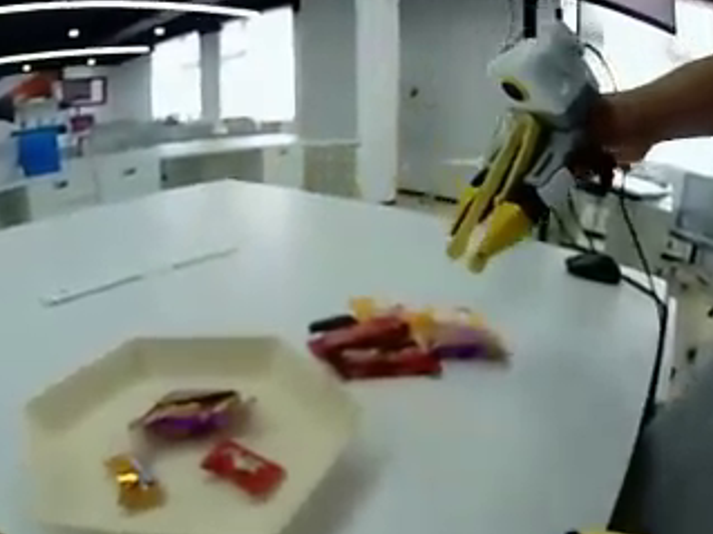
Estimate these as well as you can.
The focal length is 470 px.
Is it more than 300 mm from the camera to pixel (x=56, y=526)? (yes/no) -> no
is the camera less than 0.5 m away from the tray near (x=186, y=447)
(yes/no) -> yes
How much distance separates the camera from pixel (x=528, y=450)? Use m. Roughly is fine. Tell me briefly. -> The camera is separated from pixel (x=528, y=450) by 0.29 m.
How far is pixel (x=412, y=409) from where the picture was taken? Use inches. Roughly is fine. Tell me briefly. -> Measured from the camera, pixel (x=412, y=409) is 13 in away.
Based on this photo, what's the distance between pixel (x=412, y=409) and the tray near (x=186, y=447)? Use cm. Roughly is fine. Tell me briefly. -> The straight-line distance between pixel (x=412, y=409) and the tray near (x=186, y=447) is 16 cm.
